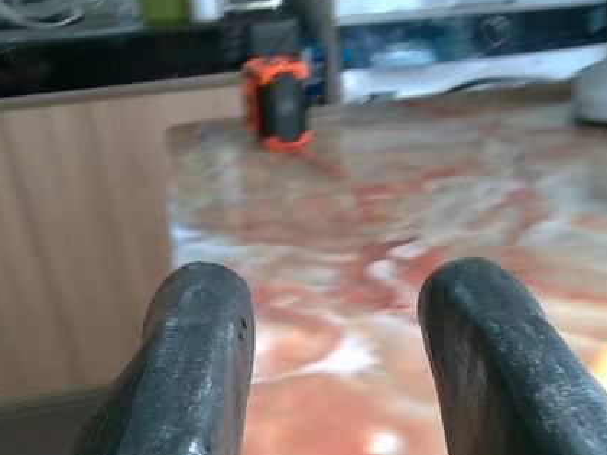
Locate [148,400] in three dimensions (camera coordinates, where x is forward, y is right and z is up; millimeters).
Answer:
(63, -17, -19)

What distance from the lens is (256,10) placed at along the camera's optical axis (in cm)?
97.5

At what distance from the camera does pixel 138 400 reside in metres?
0.063

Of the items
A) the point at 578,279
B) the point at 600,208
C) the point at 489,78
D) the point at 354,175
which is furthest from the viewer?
the point at 489,78

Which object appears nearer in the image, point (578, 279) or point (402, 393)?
point (402, 393)

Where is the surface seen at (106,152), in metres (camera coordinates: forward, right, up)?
(1.001, -0.336, 0.127)

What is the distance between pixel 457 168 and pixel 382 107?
247 millimetres

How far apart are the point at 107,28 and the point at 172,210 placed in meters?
0.614

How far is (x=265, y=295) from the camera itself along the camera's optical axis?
0.357 m

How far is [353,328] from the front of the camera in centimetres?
32.4

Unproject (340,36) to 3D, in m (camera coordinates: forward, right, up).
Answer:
(0.861, 0.052, 0.273)

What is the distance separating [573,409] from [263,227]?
39.2 cm

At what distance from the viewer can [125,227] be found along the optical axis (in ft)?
3.490

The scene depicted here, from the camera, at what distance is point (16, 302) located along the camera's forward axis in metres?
1.091

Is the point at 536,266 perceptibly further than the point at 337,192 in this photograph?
No

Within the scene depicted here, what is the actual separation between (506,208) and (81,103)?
755 millimetres

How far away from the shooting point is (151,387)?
6.4 cm

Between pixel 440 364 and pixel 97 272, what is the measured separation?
1080mm

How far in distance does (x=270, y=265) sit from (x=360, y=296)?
0.235ft

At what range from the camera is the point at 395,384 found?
0.918 feet

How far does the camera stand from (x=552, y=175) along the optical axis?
51.2 centimetres

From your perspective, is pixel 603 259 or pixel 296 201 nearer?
pixel 603 259

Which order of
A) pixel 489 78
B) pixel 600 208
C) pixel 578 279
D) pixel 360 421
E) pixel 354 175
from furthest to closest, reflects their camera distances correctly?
pixel 489 78 > pixel 354 175 > pixel 600 208 > pixel 578 279 > pixel 360 421
